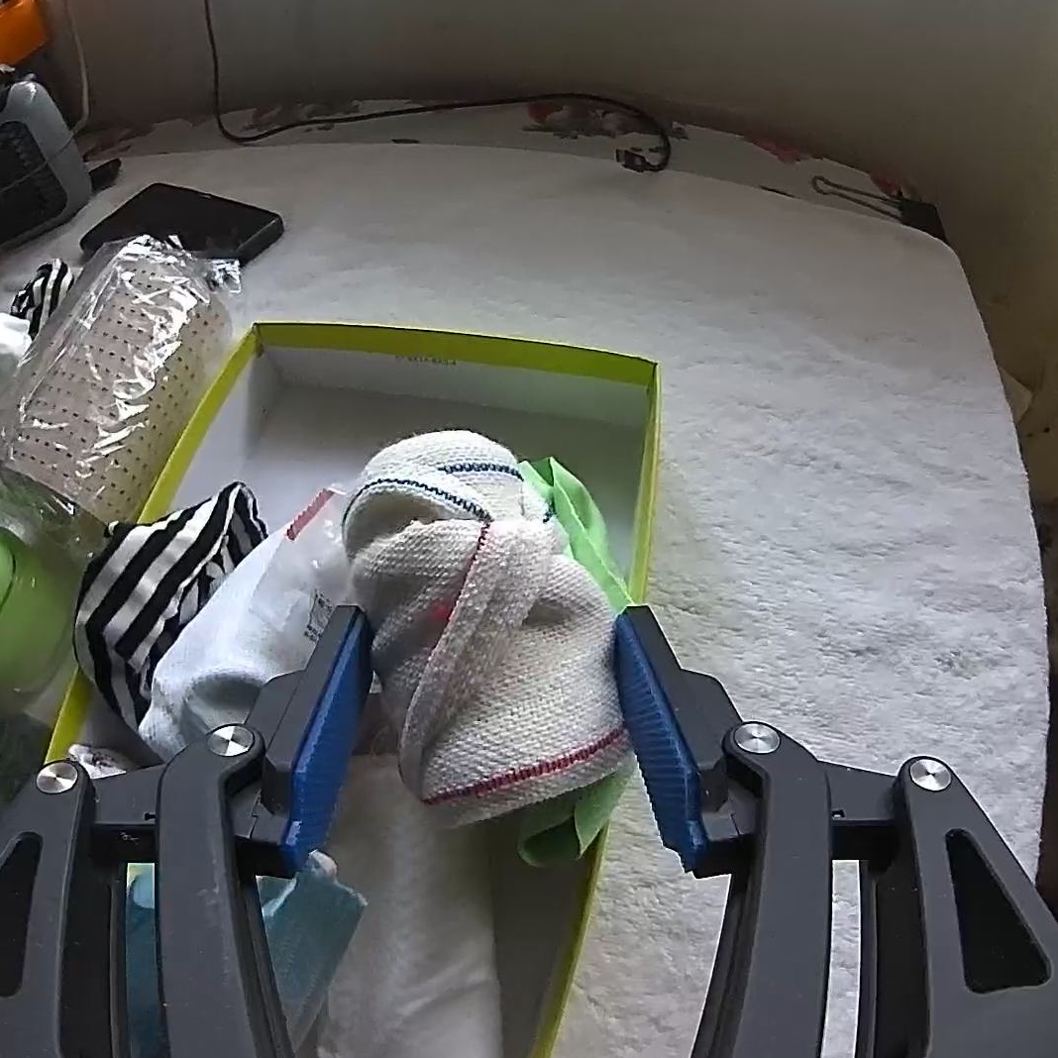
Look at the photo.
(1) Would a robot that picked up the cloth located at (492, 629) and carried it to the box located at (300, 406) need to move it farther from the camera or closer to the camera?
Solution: Farther.
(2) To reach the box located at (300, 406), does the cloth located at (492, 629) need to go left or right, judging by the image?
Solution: Left.
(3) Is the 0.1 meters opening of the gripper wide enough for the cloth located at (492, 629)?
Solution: Yes.
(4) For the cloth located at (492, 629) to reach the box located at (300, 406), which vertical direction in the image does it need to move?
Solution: Up.
